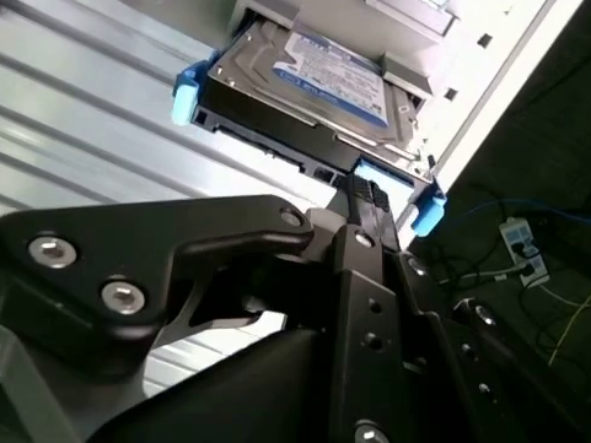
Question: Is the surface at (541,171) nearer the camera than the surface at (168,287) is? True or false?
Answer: False.

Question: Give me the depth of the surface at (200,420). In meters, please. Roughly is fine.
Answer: Approx. 0.06 meters.

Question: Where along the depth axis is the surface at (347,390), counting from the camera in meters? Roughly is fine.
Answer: Approx. 0.07 meters.

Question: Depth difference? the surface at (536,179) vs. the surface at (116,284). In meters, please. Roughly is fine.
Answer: Approx. 1.14 meters.

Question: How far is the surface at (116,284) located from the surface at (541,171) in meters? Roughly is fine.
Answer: Approx. 1.31 meters.

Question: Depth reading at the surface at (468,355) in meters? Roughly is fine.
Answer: Approx. 0.09 meters.

